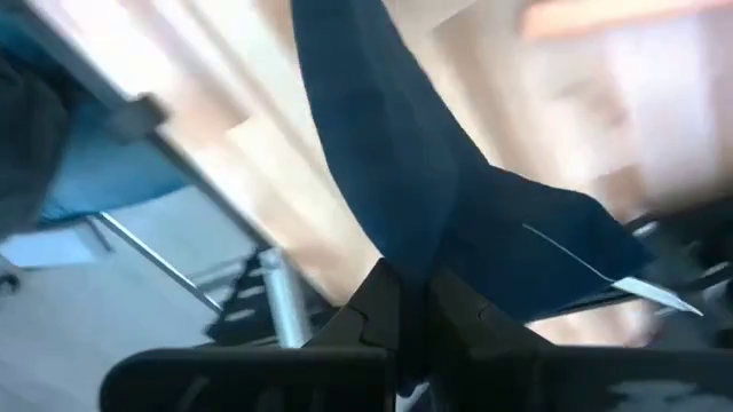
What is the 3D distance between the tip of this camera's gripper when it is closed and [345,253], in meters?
0.283

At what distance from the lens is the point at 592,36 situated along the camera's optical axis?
22.6 cm

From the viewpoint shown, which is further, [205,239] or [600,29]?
[205,239]

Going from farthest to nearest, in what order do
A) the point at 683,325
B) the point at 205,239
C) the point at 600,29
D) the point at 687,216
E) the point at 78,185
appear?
the point at 205,239
the point at 78,185
the point at 683,325
the point at 687,216
the point at 600,29

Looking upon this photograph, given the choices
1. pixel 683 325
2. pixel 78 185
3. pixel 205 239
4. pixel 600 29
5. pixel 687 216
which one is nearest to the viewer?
pixel 600 29

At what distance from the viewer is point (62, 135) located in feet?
2.034

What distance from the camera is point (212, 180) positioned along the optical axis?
0.352 metres

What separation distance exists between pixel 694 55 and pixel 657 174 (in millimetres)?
88

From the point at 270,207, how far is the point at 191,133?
0.097 metres

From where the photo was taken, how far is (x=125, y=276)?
154.0 cm

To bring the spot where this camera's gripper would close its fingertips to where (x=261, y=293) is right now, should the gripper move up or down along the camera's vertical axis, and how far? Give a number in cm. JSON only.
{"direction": "down", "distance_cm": 11.0}

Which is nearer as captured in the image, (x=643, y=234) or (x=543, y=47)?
(x=543, y=47)

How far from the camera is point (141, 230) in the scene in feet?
4.465

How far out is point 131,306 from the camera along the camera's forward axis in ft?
5.456

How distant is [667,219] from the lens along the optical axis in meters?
0.277

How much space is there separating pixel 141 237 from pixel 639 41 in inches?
61.39

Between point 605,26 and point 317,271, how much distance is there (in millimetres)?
332

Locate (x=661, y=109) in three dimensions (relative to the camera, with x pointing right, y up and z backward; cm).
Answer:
(19.8, 6.7, -24.7)

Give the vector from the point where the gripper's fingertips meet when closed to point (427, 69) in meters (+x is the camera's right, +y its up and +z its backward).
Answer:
(0.030, 0.114, -0.146)

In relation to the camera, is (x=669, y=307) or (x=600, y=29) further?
(x=669, y=307)

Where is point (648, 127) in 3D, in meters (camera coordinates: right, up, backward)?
(0.196, 0.056, -0.257)

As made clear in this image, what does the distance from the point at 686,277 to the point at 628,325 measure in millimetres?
103

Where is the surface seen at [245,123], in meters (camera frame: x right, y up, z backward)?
(-0.101, 0.070, -0.306)

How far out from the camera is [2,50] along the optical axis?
1.751 feet

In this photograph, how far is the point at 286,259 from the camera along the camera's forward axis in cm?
40.1

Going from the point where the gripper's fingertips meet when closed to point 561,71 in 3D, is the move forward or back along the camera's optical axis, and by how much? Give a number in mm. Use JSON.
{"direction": "forward", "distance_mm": 133}

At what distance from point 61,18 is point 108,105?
66 millimetres
